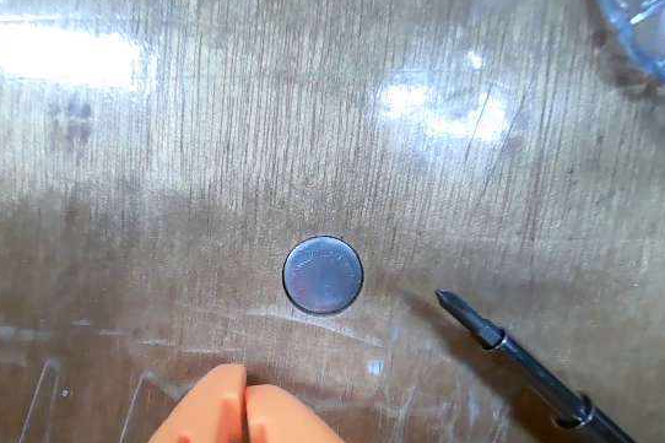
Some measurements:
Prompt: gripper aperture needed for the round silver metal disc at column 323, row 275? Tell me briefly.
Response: I'd say 0.012 m.

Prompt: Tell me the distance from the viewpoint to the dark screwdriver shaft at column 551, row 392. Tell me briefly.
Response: Somewhere near 0.156 m.

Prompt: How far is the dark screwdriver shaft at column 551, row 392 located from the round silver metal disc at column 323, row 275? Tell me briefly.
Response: Roughly 0.038 m in a straight line.

